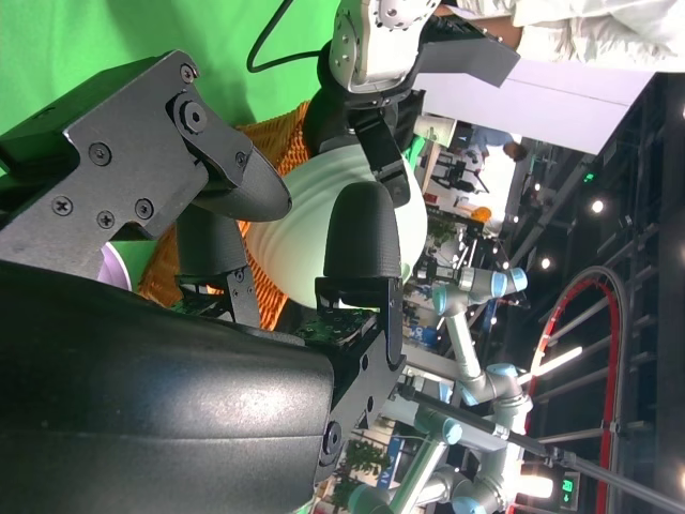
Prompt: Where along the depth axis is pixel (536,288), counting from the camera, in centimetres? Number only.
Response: 568.5

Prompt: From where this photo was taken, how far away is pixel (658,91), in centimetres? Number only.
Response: 423.7

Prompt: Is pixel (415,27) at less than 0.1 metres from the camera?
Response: nope

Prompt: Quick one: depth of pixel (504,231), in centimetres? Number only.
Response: 572.0

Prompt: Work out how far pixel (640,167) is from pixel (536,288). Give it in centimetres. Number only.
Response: 205.0

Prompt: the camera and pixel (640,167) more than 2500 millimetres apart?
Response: yep

